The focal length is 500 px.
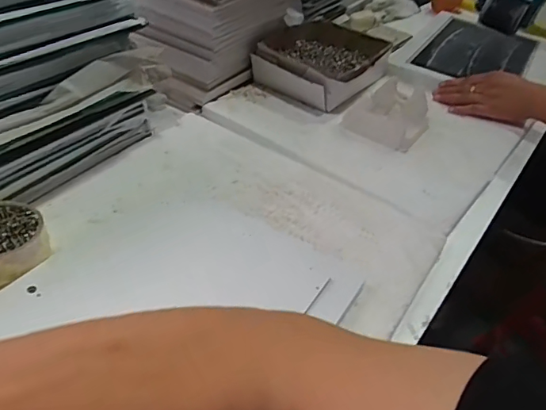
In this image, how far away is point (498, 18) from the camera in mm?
1131

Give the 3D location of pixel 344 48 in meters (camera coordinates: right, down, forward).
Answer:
(0.139, -0.307, 0.998)

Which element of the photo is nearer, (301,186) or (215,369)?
(215,369)

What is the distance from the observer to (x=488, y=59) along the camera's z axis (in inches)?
43.84

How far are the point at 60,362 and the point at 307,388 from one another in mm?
101

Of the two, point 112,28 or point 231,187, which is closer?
point 112,28

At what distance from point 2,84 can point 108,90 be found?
0.418 feet

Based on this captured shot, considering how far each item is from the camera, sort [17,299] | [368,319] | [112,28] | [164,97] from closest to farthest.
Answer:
[17,299] < [368,319] < [112,28] < [164,97]

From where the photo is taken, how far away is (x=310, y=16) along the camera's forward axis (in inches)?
40.49

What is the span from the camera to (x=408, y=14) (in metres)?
1.36

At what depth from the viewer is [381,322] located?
495mm

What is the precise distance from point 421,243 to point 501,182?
258 millimetres

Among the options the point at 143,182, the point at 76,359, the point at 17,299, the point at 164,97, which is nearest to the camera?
the point at 76,359

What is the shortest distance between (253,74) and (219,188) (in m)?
0.31

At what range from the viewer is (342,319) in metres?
0.49

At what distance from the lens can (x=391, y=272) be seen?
545 millimetres

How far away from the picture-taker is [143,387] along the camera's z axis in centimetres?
20.5

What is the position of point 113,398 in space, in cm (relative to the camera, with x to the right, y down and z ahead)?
(-6.5, 7.8, 20.1)

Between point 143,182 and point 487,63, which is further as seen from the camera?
point 487,63

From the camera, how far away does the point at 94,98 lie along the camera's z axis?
0.55 metres

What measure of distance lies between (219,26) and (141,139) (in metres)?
0.20

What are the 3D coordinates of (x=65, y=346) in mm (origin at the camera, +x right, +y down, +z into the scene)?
(-85, 57, 200)

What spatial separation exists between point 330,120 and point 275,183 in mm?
212
